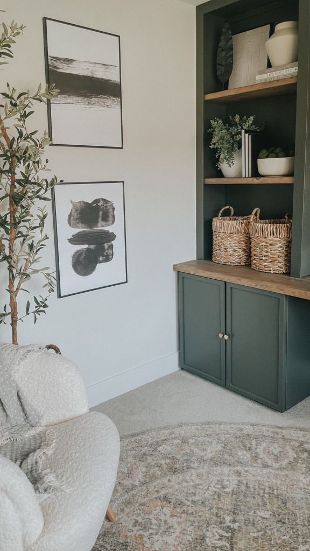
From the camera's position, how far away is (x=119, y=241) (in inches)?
108

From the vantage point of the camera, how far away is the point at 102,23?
251 centimetres

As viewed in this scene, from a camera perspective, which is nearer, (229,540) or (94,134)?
(229,540)

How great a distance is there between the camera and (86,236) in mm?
2574

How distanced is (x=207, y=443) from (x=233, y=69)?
2.33 meters

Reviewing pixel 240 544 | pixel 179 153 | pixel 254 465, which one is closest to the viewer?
pixel 240 544

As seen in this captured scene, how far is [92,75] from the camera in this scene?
8.14 ft

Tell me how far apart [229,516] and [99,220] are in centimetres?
162

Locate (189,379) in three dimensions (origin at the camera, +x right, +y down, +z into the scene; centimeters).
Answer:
(24, 71, 313)

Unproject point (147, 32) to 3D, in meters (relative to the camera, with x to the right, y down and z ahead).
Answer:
(-0.05, -1.45, 2.73)

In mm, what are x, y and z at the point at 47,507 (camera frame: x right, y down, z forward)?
(-316, 683, 1353)

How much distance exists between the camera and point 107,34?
2.52 m

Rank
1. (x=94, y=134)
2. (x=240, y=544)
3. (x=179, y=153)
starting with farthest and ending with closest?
(x=179, y=153) > (x=94, y=134) > (x=240, y=544)

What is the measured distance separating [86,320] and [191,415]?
32.0 inches

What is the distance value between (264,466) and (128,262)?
4.51ft

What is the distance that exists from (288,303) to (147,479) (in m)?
1.18

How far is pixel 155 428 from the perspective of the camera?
250cm

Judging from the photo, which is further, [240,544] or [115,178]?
[115,178]

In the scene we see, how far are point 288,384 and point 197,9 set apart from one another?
2.42 metres

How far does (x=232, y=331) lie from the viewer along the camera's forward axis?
2.87m

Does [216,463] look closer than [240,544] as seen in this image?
No

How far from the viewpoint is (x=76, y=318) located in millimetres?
2621

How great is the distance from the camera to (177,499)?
194cm
